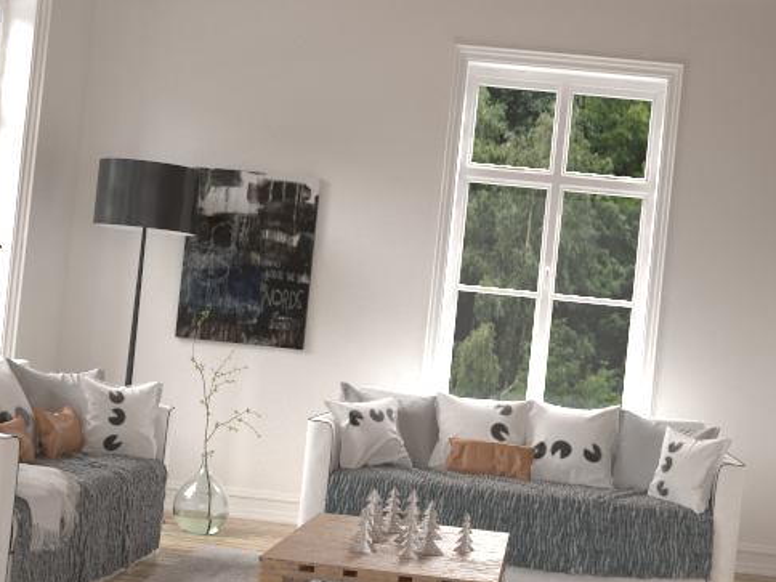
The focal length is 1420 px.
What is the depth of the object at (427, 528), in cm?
502.2
